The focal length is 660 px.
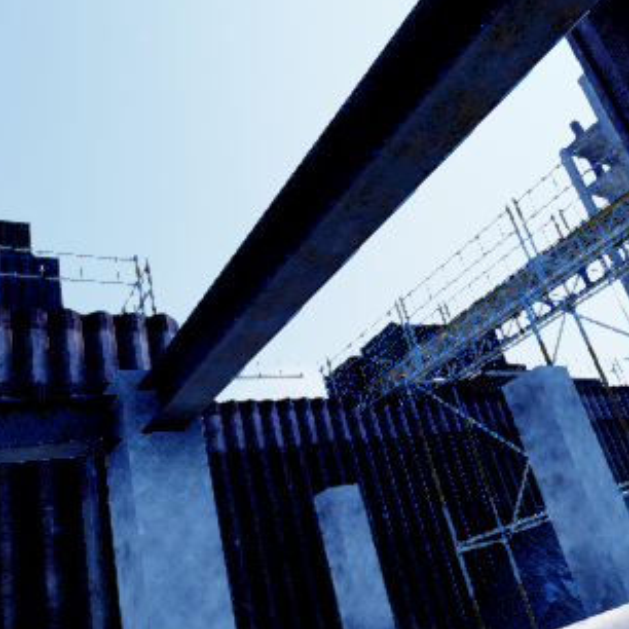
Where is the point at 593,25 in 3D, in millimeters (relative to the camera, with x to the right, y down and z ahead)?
(1943, -2007, 4499)

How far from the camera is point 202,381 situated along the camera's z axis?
444 cm

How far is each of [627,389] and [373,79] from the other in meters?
24.9

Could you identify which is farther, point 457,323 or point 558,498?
point 457,323

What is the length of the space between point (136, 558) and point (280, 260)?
2.51 metres

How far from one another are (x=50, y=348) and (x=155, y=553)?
627 centimetres

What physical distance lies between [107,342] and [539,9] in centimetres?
932

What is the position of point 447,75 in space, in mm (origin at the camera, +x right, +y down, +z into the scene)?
(487, -872, 2386)

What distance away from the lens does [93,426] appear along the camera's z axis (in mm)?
5214

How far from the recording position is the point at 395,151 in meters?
2.71

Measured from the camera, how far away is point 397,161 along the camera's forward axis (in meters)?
2.78

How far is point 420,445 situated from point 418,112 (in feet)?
53.5

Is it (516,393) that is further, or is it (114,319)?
(114,319)

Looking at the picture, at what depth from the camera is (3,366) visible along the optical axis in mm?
9543

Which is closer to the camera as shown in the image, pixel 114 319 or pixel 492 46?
pixel 492 46

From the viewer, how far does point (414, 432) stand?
59.7 feet

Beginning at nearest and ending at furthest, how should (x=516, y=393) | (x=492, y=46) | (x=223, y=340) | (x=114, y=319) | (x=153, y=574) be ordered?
(x=492, y=46) < (x=223, y=340) < (x=153, y=574) < (x=516, y=393) < (x=114, y=319)

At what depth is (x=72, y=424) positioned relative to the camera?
203 inches

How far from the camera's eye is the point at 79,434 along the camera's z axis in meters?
5.13

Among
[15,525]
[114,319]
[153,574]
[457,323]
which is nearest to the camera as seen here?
[153,574]

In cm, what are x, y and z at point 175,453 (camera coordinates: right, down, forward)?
(-106, 107, 513)

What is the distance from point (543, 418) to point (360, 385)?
69.8 ft

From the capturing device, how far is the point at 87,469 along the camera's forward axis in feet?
30.8
